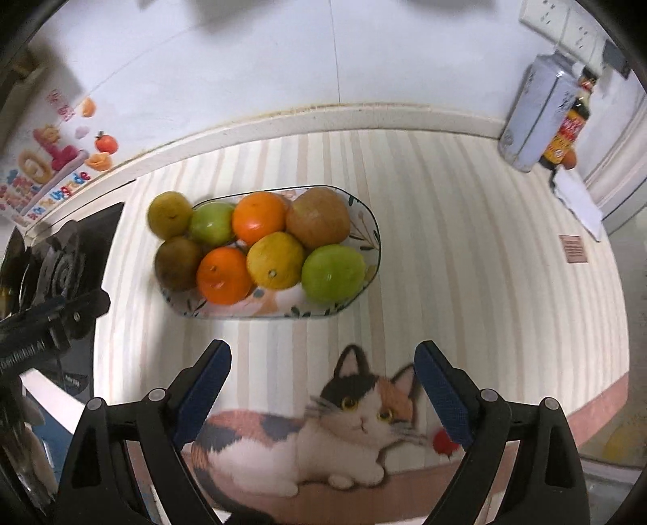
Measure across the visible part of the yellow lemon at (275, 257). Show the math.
Actual size ≈ 5.7 cm
Opposite edges: (268, 289), (282, 231)
Size in the image = √((282 - 268)² + (289 - 231)²) = 60 px
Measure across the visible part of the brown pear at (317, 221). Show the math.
Actual size ≈ 6.1 cm
Opposite edges: (299, 240), (342, 197)
Size in the image = √((342 - 299)² + (240 - 197)²) = 61 px
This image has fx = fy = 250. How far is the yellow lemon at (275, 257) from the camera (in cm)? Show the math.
Depth = focal length · actual size / size in the image = 250 · 5.7 / 60 = 23.8 cm
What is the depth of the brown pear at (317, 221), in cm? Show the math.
Depth = focal length · actual size / size in the image = 250 · 6.1 / 61 = 25.0 cm
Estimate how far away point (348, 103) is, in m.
0.32
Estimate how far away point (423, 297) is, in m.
0.26
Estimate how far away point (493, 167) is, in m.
0.31
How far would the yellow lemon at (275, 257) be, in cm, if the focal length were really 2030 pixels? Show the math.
Depth = focal length · actual size / size in the image = 2030 · 5.7 / 60 = 192.8 cm
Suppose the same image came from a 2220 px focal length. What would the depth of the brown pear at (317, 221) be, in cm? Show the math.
Depth = focal length · actual size / size in the image = 2220 · 6.1 / 61 = 222.0 cm
